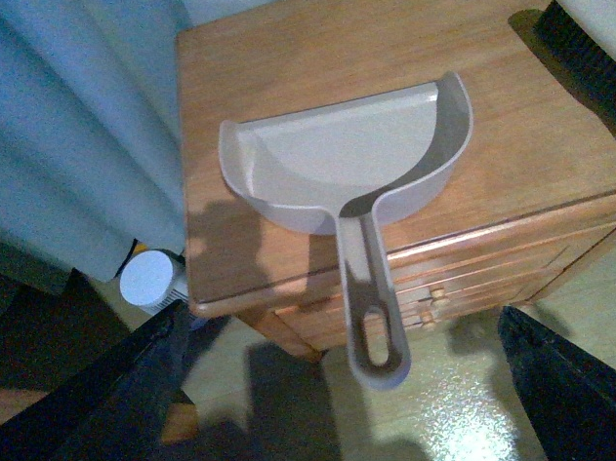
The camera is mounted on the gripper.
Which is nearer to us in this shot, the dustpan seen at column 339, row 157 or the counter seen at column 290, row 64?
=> dustpan
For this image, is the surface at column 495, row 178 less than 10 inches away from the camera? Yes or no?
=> No.
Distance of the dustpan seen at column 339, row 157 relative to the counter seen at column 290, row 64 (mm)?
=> 144
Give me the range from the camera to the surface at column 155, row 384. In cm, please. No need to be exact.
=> 8
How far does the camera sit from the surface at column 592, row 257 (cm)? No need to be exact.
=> 50
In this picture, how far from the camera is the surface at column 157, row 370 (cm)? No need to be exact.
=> 8
